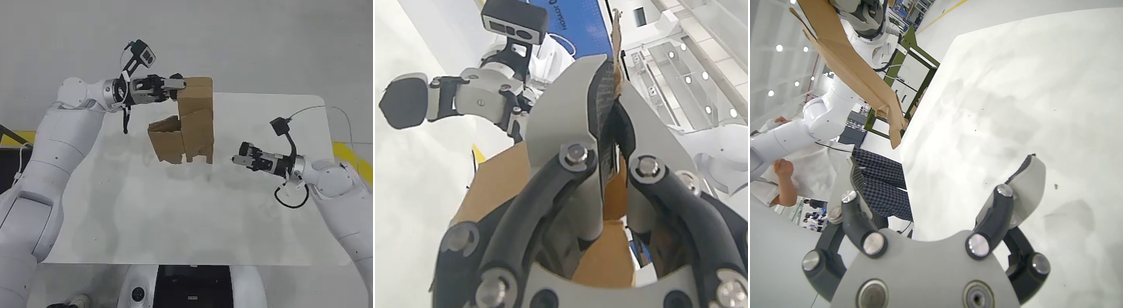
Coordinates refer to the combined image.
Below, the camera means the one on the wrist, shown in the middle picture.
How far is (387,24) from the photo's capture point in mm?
541

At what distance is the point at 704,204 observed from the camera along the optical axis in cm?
7.8

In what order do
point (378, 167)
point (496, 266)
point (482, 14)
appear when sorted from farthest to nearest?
point (378, 167)
point (482, 14)
point (496, 266)

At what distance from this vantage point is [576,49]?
3.352 metres

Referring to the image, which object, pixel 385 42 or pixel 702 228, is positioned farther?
pixel 385 42

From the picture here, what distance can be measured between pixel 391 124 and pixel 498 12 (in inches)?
5.96

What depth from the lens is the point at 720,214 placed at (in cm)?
7.6

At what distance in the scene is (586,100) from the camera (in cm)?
10.6

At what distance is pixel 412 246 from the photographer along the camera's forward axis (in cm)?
50.0

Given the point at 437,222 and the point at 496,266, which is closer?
the point at 496,266

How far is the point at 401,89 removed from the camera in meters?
0.319

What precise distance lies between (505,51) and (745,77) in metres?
6.091

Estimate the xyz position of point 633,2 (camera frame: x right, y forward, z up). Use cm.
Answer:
(149.9, 618.4, 319.1)

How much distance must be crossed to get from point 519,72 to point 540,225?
0.359 meters

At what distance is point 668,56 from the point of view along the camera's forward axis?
6.373 metres

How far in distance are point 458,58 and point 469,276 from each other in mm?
2351

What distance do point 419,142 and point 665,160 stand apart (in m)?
0.541

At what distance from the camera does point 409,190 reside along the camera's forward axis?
518mm

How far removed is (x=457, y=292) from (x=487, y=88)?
30.8 centimetres

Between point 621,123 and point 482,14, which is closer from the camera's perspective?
point 621,123

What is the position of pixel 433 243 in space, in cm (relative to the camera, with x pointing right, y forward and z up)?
(-19.2, 54.7, -13.1)

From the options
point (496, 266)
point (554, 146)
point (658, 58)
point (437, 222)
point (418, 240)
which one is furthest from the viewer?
point (658, 58)

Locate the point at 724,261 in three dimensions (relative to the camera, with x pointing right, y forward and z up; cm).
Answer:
(3.3, 6.5, -2.2)
